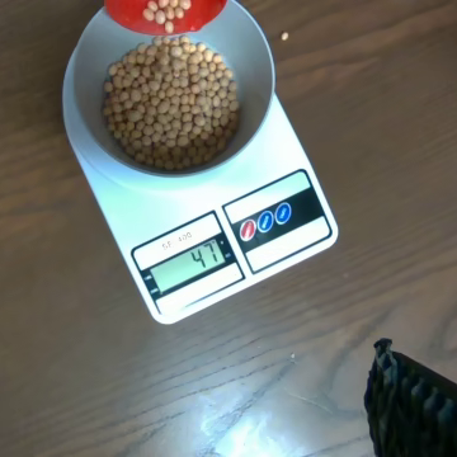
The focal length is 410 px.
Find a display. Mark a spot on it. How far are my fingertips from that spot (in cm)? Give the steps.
Where the fingertips would meet: at (173, 374), depth: about 9.5 cm
Display: at (193, 262), depth: about 29.9 cm
Ahead = object depth - fingertip depth = 29.9 - 9.5 = 20.4 cm
Right of the fingertips: about 1.2 cm
Down from the fingertips: about -1.0 cm
Total distance = sqrt(ahead^2 + right^2 + down^2) = sqrt(20.4^2 + 1.2^2 + (-1.0)^2) = 20.5 cm
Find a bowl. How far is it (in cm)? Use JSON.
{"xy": [232, 37], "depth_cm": 26.5}
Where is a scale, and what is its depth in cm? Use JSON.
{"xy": [216, 226], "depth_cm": 29.9}
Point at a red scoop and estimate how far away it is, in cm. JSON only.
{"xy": [145, 26], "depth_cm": 21.3}
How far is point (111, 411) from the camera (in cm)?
30.9
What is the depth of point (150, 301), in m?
0.30
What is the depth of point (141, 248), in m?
0.29
